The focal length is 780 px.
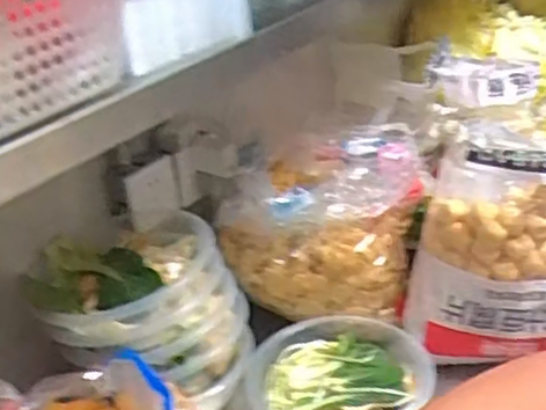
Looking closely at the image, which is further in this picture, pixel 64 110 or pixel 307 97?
pixel 307 97

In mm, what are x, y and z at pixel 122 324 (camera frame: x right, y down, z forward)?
(-170, 135, 884)

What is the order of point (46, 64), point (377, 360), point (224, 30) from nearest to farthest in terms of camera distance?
point (46, 64)
point (224, 30)
point (377, 360)

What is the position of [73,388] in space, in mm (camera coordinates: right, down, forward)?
(-212, 195, 838)

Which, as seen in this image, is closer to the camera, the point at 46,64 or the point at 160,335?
the point at 46,64

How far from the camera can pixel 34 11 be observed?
53.2 centimetres

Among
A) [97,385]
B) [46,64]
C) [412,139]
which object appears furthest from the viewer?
[412,139]

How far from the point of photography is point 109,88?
62.7 cm

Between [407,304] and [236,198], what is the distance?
278mm

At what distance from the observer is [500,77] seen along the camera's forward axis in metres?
1.34

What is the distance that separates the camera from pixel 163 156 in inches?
42.75

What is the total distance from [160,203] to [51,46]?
490mm

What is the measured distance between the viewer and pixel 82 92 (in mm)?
603

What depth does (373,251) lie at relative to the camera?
106.5 cm

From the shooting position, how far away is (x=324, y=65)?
137.5 cm

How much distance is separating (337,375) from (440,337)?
143mm

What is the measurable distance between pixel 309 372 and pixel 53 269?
34.8 centimetres

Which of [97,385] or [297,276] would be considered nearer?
[97,385]

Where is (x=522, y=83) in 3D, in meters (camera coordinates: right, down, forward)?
(0.446, -0.216, 1.373)

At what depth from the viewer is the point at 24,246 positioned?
100.9cm

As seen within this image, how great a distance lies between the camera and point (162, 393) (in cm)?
75.7

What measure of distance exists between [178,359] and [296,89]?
598 millimetres

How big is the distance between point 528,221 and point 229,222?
40.2 cm
